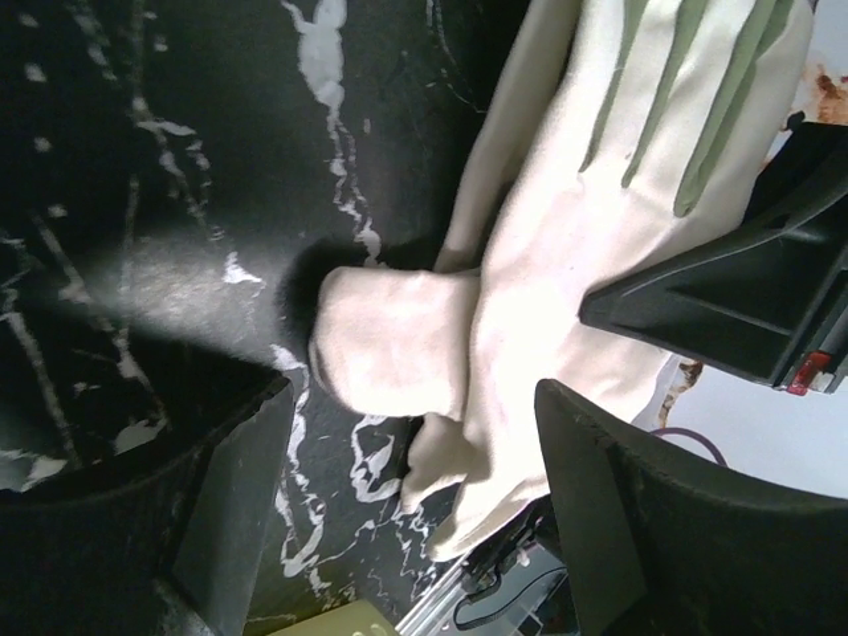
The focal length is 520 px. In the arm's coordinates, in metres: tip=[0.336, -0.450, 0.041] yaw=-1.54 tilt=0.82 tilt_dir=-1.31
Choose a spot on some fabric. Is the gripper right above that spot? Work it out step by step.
Fabric: at (669, 106)
Where the gripper would land: (385, 369)
Gap right in the image: about 0.123 m
Gap up in the image: about 0.051 m
Image right, in the arm's axes = (cos(yaw), sin(yaw)) = (cos(-1.54), sin(-1.54)) = (0.031, -1.000)
Image up, in the arm's axes = (-sin(yaw), cos(yaw)) = (1.000, 0.031)
Move = gap right * image right + gap up * image up = 0.123 * (0.031, -1.000) + 0.051 * (1.000, 0.031) = (0.055, -0.121) m
Goal = tip + move = (0.336, -0.450) + (0.055, -0.121) = (0.391, -0.571) m
Length of the move = sqrt(0.055^2 + (-0.121)^2) = 0.133 m
Lined up (within 0.02 m)? 0.133 >= 0.02, so no
